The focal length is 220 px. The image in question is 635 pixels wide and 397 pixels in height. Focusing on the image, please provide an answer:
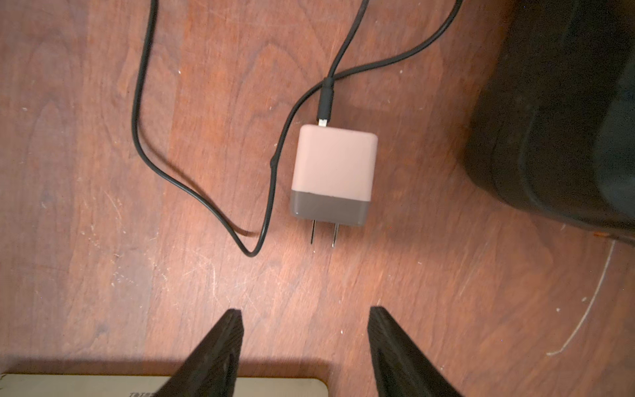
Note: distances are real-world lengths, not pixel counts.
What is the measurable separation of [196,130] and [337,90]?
3.50 inches

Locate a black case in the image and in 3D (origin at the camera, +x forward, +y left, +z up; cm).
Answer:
[557,120], at (7.8, -8.8, 2.5)

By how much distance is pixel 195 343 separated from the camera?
6.15 inches

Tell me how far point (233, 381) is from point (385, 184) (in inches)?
4.68

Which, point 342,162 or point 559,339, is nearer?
point 342,162

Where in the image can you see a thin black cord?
(136, 119)

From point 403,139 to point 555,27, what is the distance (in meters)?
0.07

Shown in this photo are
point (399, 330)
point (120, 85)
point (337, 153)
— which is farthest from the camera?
point (120, 85)

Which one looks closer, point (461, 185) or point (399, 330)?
point (399, 330)

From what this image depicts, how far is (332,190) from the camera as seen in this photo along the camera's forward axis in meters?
0.12

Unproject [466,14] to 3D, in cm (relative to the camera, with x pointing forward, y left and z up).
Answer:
(12.6, -9.0, 9.6)

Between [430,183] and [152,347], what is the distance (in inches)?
8.50

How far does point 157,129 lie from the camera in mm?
138

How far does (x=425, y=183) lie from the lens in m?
0.14

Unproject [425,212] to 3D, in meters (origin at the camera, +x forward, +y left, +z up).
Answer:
(0.141, -0.075, -0.010)

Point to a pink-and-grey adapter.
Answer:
(332, 175)

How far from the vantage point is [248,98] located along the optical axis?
0.13 meters

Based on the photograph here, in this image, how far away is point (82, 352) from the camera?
15.9 centimetres

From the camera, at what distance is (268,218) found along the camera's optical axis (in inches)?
5.56

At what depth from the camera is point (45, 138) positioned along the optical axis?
140 millimetres
